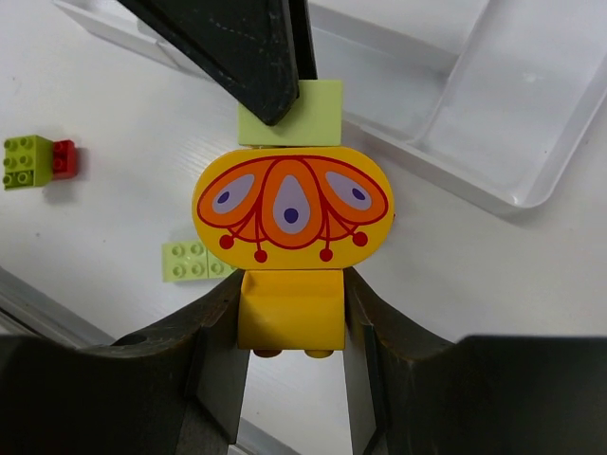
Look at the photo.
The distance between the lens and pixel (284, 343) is 4 in.
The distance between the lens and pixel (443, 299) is 11 in.
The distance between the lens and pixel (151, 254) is 13 in.
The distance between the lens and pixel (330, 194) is 5 in.
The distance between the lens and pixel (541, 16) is 12 in.
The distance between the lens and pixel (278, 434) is 12 in.
